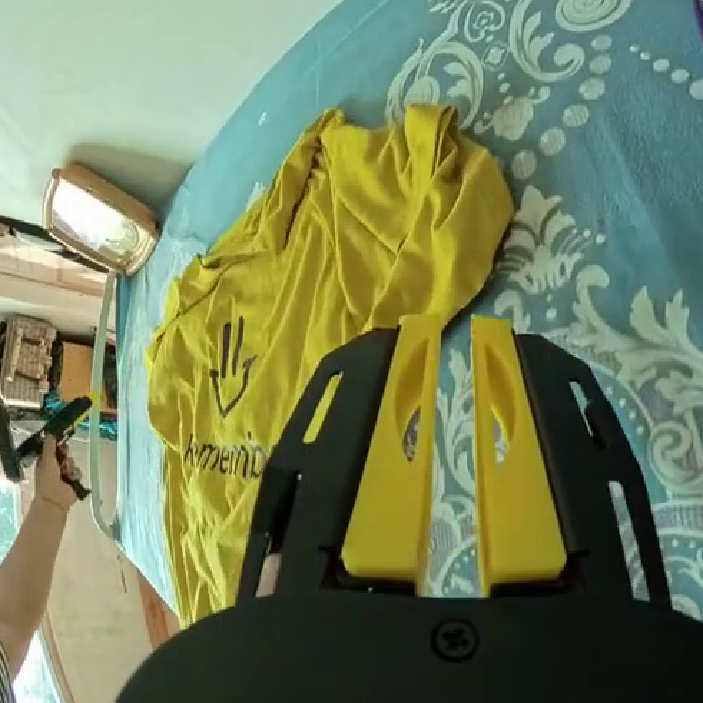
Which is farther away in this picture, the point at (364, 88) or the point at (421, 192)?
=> the point at (364, 88)
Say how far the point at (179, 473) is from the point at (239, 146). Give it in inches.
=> 25.2 inches
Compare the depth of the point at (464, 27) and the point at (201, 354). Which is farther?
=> the point at (201, 354)
